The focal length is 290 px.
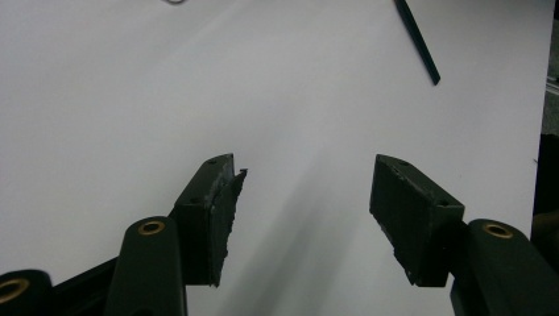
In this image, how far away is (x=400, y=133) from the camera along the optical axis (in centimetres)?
20.3

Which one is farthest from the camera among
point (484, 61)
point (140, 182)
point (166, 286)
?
point (484, 61)

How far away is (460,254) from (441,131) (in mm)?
160

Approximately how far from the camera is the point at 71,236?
160 millimetres

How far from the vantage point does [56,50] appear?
23.0 centimetres

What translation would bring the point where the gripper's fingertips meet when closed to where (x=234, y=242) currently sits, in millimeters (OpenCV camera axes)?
(-35, 40, 48)

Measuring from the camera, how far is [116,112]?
0.664 feet

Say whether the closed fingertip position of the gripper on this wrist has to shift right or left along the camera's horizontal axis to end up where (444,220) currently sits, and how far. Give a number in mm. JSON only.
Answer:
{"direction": "right", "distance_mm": 32}

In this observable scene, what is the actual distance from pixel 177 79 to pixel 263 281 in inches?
6.27

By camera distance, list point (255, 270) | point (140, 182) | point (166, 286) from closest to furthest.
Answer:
point (166, 286) → point (255, 270) → point (140, 182)

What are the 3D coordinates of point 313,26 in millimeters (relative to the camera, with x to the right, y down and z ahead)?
(30, -118, 256)

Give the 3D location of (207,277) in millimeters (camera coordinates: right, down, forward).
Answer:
(-19, 31, 73)

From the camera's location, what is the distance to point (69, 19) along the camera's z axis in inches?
9.83

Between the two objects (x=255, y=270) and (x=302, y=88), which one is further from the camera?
(x=302, y=88)

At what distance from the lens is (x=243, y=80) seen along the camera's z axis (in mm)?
222

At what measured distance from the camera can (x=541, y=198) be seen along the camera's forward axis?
302 mm

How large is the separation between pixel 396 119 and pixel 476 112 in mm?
64

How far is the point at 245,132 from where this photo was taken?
0.20 meters

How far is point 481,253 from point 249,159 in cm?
14.3

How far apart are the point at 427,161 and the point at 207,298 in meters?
0.16

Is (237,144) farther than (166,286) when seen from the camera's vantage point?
Yes

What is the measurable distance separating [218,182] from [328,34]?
21.2 cm

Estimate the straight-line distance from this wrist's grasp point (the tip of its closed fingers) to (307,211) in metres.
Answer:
0.06

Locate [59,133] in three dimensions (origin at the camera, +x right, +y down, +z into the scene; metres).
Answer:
(-0.149, -0.017, 0.192)

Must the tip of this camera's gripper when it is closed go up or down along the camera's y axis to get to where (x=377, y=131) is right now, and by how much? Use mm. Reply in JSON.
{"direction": "up", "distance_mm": 27}

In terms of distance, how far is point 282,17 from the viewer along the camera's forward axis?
26.1 centimetres

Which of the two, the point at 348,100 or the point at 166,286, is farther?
the point at 348,100
